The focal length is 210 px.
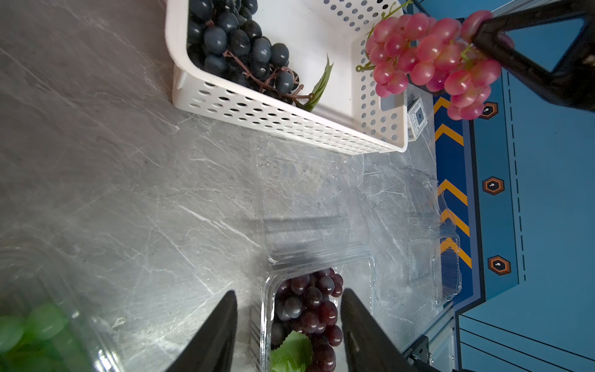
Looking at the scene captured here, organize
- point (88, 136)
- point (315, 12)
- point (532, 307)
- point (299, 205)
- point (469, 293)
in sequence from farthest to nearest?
point (469, 293) > point (532, 307) > point (315, 12) > point (299, 205) > point (88, 136)

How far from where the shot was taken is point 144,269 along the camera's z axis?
0.170 meters

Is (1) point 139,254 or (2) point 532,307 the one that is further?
(2) point 532,307

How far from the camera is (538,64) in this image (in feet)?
0.497

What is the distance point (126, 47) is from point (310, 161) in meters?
0.215

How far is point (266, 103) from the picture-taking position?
6.04 inches

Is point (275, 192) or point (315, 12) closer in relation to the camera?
point (275, 192)

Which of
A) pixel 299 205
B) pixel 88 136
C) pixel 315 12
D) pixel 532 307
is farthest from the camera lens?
pixel 532 307

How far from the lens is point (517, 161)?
524 mm

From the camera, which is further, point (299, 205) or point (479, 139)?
point (479, 139)

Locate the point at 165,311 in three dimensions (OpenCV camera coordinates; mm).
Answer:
(-106, 102, 177)

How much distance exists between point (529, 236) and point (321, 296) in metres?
0.618

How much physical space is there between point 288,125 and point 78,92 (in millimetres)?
165

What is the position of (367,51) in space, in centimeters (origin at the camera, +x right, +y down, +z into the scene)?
(7.9, -12.8, 21.5)

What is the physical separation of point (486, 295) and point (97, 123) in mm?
839

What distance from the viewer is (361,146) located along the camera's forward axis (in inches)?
11.02

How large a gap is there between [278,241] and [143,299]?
0.135m

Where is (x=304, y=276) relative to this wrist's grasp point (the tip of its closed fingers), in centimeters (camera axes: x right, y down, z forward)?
(1.4, 4.0, 12.0)

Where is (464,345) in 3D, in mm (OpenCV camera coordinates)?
(489, 427, 583)

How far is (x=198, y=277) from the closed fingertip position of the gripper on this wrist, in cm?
13.5

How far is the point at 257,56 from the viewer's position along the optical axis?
0.580ft

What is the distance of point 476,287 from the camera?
569 mm

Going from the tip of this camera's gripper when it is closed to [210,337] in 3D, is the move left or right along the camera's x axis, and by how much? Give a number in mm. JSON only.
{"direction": "left", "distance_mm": 25}

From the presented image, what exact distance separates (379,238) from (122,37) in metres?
0.426

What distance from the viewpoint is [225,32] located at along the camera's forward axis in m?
0.167

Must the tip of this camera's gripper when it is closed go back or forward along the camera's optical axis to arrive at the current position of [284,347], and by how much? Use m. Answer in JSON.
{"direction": "forward", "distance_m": 0.100}

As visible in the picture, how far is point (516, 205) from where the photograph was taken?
1.709 ft
